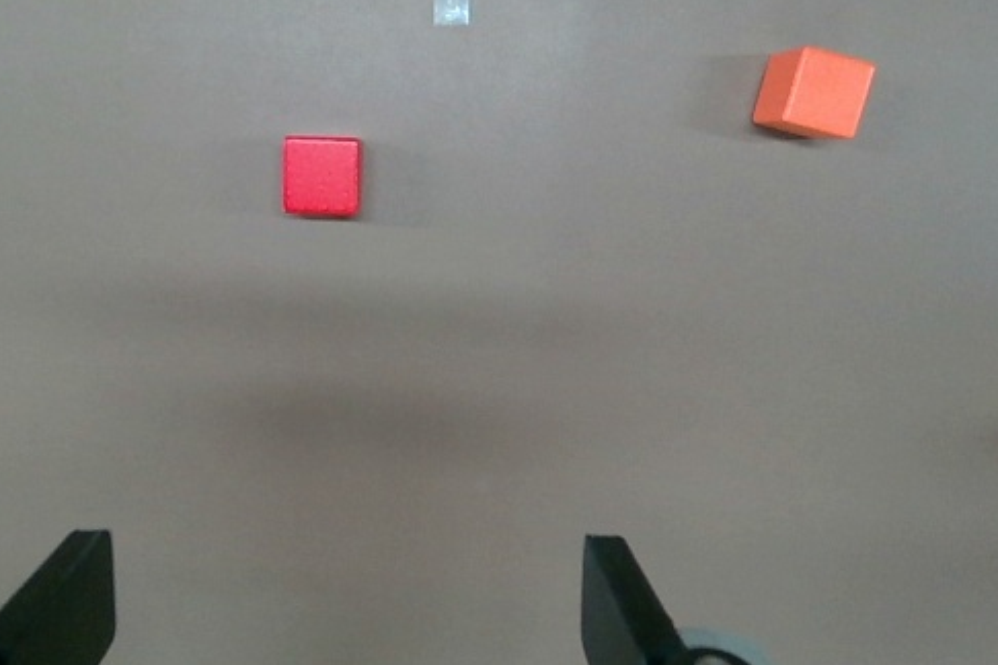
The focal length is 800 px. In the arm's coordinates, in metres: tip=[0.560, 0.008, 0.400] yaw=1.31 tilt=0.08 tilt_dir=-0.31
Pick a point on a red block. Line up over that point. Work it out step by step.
Red block: pixel (323, 177)
Spot straight below the gripper: (388, 244)
Error right in the image: about -0.038 m
Error up in the image: about 0.051 m
Image right, in the arm's axes = (cos(yaw), sin(yaw)) = (cos(1.31), sin(1.31)) = (0.258, 0.966)
Image up, in the arm's axes = (-sin(yaw), cos(yaw)) = (-0.966, 0.258)
Move = error right * image right + error up * image up = -0.038 * (0.258, 0.966) + 0.051 * (-0.966, 0.258) = (-0.059, -0.024) m
Goal = tip + move = (0.560, 0.008) + (-0.059, -0.024) = (0.501, -0.016) m
Distance to move = sqrt((-0.059)^2 + (-0.024)^2) = 0.064 m
Already lined up (within 0.02 m)? 0.064 >= 0.02, so no
